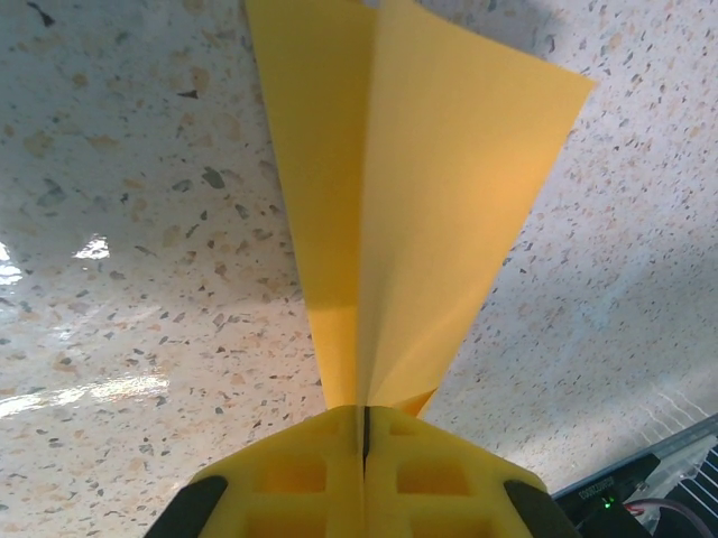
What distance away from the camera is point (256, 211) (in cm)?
9.3

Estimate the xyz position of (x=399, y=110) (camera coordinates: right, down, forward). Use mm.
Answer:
(9, -34, 93)

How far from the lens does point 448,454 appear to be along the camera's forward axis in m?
0.07

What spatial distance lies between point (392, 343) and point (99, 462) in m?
0.09

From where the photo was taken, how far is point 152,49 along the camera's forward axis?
0.228 feet

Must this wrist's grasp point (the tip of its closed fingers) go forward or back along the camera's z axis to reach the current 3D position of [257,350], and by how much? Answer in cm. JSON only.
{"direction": "forward", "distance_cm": 2.3}

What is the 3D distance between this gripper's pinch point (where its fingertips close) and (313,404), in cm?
4.9

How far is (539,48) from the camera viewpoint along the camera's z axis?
0.339ft

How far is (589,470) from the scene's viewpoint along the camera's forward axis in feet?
1.17

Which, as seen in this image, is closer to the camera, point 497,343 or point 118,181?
point 118,181

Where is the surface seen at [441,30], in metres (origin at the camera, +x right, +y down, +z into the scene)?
(0.017, -0.049, 0.089)

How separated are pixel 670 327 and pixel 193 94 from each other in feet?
0.94

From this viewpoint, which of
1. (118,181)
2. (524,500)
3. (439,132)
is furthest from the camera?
(439,132)

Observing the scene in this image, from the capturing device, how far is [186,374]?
10.9 cm

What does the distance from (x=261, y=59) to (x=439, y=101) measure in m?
0.04

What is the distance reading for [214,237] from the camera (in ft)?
0.30

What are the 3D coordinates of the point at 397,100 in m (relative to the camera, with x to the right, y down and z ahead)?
(0.008, -0.036, 0.092)

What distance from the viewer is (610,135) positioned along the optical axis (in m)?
0.13

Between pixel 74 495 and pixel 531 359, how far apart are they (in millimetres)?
172

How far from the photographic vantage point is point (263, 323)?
0.11 metres

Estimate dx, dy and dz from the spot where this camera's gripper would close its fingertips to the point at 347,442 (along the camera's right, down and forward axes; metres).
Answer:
(-0.003, -0.005, -0.020)

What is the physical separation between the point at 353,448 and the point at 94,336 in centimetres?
6.1

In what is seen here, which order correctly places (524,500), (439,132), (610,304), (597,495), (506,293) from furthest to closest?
(597,495)
(610,304)
(506,293)
(439,132)
(524,500)

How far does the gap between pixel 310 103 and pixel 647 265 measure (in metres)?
0.18

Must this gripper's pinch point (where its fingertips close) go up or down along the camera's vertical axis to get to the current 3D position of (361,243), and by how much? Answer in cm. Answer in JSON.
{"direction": "up", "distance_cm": 4.0}

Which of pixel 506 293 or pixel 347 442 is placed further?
pixel 506 293
